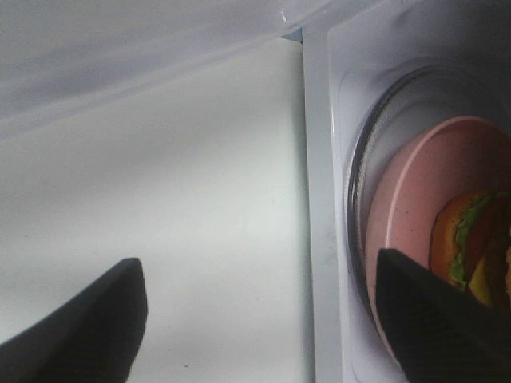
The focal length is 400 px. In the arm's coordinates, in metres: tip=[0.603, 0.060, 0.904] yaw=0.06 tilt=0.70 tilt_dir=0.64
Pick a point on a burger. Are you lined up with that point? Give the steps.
Burger: pixel (465, 239)
Spot straight below the gripper: (110, 241)
Error right in the image ~ 0.212 m
Error up in the image ~ -0.004 m
Image right, in the arm's axes = (cos(yaw), sin(yaw)) = (cos(0.06), sin(0.06)) = (0.998, 0.060)
Image up, in the arm's axes = (-sin(yaw), cos(yaw)) = (-0.060, 0.998)
Move = error right * image right + error up * image up = 0.212 * (0.998, 0.060) + (-0.004) * (-0.060, 0.998) = (0.212, 0.009) m
Goal = tip + move = (0.603, 0.060) + (0.212, 0.009) = (0.815, 0.069) m
Length of the move = sqrt(0.212**2 + 0.009**2) = 0.212 m
Lined up (within 0.02 m)? 0.212 >= 0.02, so no
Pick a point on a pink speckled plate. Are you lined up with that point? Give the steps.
Pink speckled plate: pixel (403, 216)
Spot straight below the gripper: (110, 241)
Error right in the image ~ 0.187 m
Error up in the image ~ 0.011 m
Image right, in the arm's axes = (cos(yaw), sin(yaw)) = (cos(0.06), sin(0.06)) = (0.998, 0.060)
Image up, in the arm's axes = (-sin(yaw), cos(yaw)) = (-0.060, 0.998)
Move = error right * image right + error up * image up = 0.187 * (0.998, 0.060) + 0.011 * (-0.060, 0.998) = (0.186, 0.022) m
Goal = tip + move = (0.603, 0.060) + (0.186, 0.022) = (0.789, 0.082) m
Length of the move = sqrt(0.186**2 + 0.022**2) = 0.187 m
Lined up (within 0.02 m)? 0.187 >= 0.02, so no
